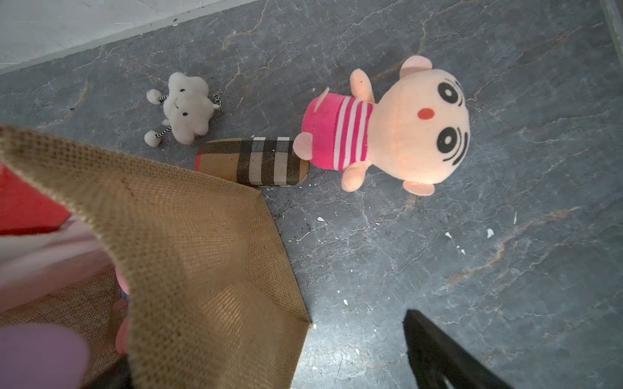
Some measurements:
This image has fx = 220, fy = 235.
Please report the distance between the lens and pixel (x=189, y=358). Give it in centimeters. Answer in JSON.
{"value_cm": 8.4}
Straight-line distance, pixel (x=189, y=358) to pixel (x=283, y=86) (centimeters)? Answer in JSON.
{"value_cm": 32.1}
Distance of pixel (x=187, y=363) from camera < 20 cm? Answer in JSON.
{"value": true}
